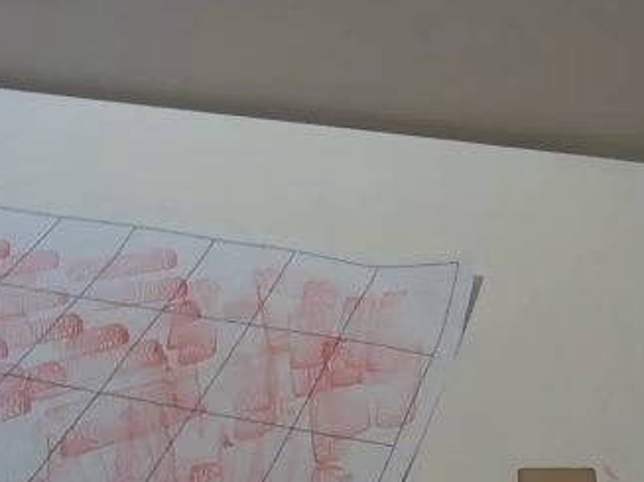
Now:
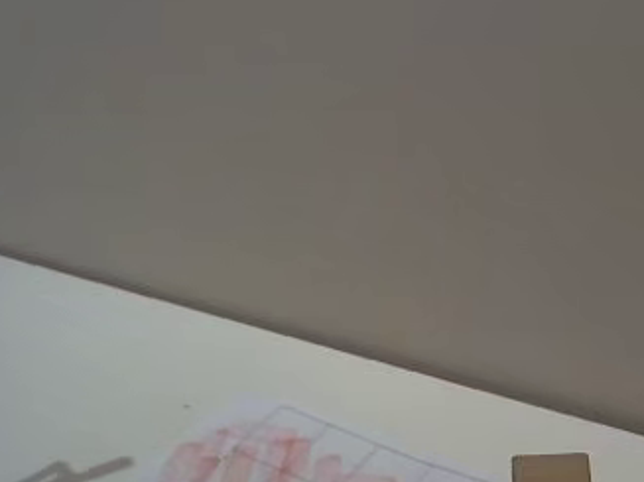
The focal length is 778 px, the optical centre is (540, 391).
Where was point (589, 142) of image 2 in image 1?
out of view
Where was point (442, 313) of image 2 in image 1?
[47, 23]
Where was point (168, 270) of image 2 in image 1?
out of view
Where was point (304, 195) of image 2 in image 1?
out of view
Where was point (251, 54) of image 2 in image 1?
out of view
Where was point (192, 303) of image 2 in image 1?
out of view
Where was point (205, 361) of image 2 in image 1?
out of view
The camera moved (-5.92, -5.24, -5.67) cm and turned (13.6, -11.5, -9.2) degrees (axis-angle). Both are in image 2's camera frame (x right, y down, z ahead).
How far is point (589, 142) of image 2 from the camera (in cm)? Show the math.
Same point in image 1: out of view, so can't triangulate
Estimated depth ≈ 35.0 cm
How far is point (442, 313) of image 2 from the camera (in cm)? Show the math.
Same point in image 1: (47, 23)
Lens distortion: too large to triangulate
Estimated depth ≈ 44.4 cm
